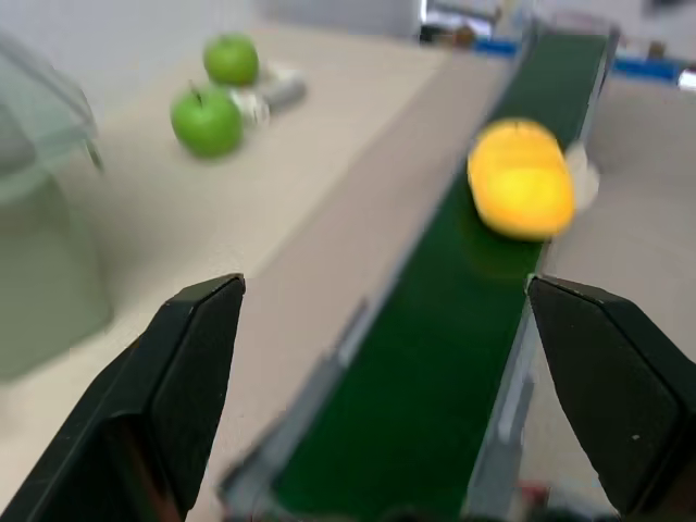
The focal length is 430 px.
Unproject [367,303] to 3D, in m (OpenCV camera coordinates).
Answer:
(0.012, 0.026, 0.271)

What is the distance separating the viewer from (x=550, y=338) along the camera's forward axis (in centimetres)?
9.3

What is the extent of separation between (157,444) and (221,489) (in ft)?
0.525

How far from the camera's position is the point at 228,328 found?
9.2 cm

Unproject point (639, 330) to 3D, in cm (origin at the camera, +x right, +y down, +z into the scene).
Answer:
(4.9, 1.1, 7.0)

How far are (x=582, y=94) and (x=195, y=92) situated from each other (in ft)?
1.346

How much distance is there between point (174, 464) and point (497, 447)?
0.598ft

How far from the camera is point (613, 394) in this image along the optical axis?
0.235 feet

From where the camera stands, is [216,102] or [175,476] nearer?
[175,476]

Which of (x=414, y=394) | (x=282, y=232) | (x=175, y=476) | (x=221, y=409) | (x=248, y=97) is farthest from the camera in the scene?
(x=248, y=97)

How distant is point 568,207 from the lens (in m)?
0.283

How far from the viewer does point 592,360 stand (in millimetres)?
78

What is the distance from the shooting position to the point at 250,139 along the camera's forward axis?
1.715 feet

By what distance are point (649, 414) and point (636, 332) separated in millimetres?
13

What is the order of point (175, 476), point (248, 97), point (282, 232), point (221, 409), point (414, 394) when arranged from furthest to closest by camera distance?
point (248, 97) > point (282, 232) > point (414, 394) > point (221, 409) > point (175, 476)

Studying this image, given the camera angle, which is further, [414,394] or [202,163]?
[202,163]

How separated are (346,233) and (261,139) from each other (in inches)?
7.74

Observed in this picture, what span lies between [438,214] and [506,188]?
2.20 inches

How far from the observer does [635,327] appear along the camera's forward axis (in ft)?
0.233

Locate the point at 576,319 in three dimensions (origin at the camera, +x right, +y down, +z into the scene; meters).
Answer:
(0.045, 0.011, 0.083)

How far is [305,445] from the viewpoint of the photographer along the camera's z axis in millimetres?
212

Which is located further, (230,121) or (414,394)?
(230,121)

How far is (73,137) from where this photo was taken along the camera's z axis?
10.17 inches
